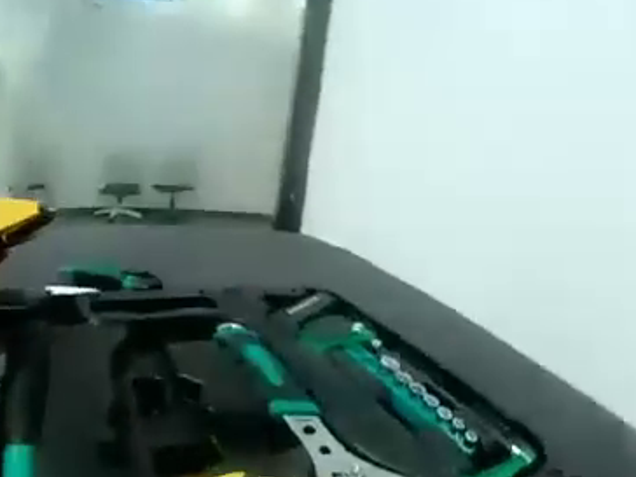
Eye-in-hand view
Q: Roughly how far is the spot at (48, 439) from the spot at (168, 173) in the actual scene?
A: 0.752 metres
Q: What's the distance from my viewpoint to the spot at (491, 182)?
A: 0.512 metres
Q: depth of the spot at (310, 156)
A: 0.916 metres
Q: What depth would a depth sensor at the camera report for the spot at (268, 271)?
A: 0.492 metres
Q: Tell which is farther away: the spot at (48, 439) or the spot at (168, 173).
A: the spot at (168, 173)
Q: Please report the distance between the lens and the spot at (20, 149).
A: 0.586 metres
Q: Not the pixel distance, the real one: how far is the spot at (268, 271) from the spot at (20, 149)?
A: 0.617 metres
Q: I want to know how far the spot at (490, 360) is from the camera.
A: 0.359 metres
